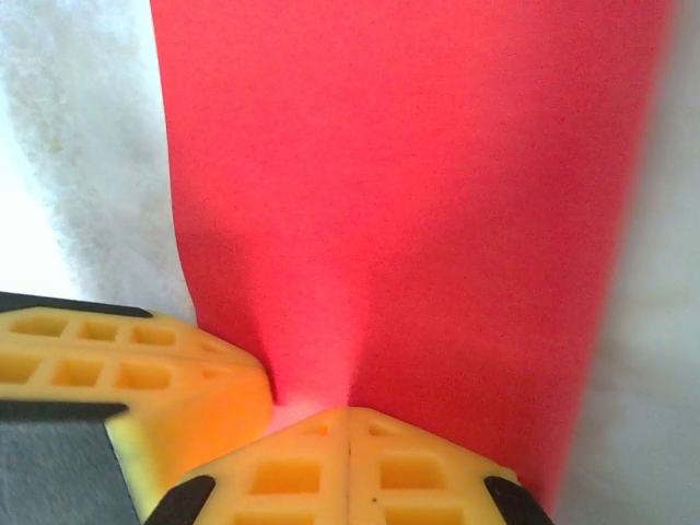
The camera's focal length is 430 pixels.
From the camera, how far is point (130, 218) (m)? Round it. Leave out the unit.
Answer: 0.12
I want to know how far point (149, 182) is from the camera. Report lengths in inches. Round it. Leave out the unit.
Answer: 4
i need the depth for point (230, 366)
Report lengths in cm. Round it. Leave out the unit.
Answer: 10
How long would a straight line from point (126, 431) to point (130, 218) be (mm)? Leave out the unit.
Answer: 67
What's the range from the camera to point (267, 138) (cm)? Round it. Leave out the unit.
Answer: 8
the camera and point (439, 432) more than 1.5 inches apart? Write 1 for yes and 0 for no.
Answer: 1
